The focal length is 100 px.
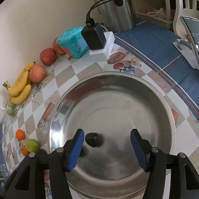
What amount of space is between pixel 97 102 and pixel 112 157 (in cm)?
11.3

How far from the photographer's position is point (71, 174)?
0.14 metres

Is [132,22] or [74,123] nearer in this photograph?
[74,123]

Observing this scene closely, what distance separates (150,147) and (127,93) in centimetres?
12.5

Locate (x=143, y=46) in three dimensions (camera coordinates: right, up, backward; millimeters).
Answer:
(121, 153, -229)

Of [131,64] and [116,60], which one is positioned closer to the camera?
[131,64]

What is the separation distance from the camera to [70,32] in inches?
9.27

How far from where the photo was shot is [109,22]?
0.28m

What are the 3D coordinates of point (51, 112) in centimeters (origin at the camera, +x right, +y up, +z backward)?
(-13.5, -3.3, -24.9)

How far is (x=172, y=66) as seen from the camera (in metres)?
0.17

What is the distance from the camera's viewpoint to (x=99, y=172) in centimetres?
14.6

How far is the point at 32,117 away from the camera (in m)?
0.28

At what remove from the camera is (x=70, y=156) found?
6.8 cm

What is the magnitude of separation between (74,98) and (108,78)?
3.29 inches

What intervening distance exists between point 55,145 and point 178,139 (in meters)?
0.24

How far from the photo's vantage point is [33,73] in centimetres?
29.8

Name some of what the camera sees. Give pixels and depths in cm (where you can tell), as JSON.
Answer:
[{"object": "teal box", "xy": [73, 41], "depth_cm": 24.5}, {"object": "white block", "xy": [104, 52], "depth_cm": 22.9}, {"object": "steel kettle", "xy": [116, 11]}, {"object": "green fruit", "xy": [32, 145], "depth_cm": 19.8}, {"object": "small dark fruit", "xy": [93, 139], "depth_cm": 15.6}, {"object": "steel bowl", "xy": [139, 98], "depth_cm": 16.9}]
